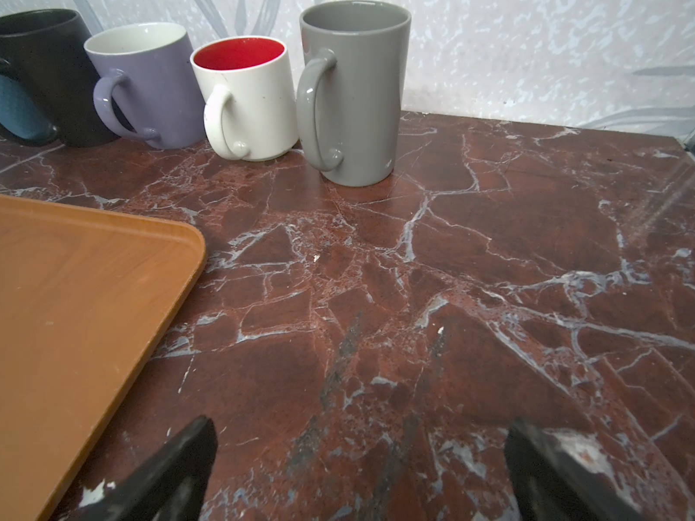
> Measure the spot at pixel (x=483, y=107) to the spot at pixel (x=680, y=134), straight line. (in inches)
9.2 inches
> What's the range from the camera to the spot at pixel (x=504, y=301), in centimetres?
19.8 centimetres
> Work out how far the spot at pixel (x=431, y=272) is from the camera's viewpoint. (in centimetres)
21.4 centimetres
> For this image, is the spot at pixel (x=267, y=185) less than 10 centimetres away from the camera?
nope
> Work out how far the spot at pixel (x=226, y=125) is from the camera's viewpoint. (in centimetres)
26.5 centimetres
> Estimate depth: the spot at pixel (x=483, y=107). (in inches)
15.0 inches
